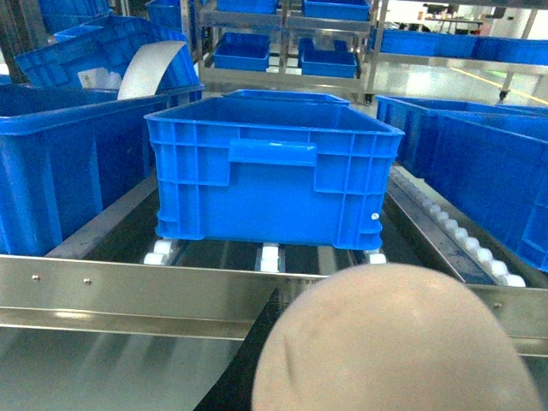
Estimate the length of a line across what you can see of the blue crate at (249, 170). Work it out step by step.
Actual size ≈ 29.1 cm
Edges: (156, 165), (387, 178)
Apparent size = sqrt((387 - 156)^2 + (178 - 165)^2) = 231 px
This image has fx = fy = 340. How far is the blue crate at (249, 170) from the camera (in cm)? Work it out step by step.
Distance from the camera = focal length * actual size / apparent size = 340 * 29.1 / 231 = 42.8 cm
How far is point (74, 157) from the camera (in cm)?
41.7
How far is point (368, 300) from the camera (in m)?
0.085
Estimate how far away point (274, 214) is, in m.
0.452
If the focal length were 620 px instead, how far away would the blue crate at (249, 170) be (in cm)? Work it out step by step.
Distance from the camera = focal length * actual size / apparent size = 620 * 29.1 / 231 = 78.1 cm
